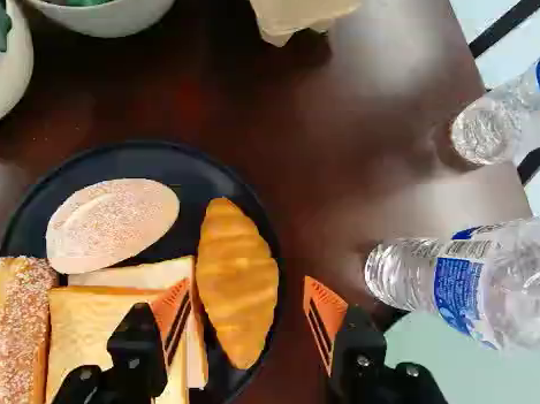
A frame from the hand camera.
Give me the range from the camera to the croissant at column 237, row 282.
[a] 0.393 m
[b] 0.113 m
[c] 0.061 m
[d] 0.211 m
[d] 0.211 m
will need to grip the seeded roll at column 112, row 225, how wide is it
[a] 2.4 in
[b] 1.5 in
[a] 2.4 in
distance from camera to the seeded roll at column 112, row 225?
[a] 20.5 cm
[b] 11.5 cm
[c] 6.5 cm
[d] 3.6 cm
[a] 20.5 cm
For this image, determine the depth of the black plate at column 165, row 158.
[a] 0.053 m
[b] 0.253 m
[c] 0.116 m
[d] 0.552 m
[b] 0.253 m
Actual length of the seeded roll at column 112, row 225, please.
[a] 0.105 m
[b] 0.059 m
[a] 0.105 m
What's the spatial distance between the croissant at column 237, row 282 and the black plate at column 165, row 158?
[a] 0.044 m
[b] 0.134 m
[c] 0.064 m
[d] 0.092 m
[b] 0.134 m
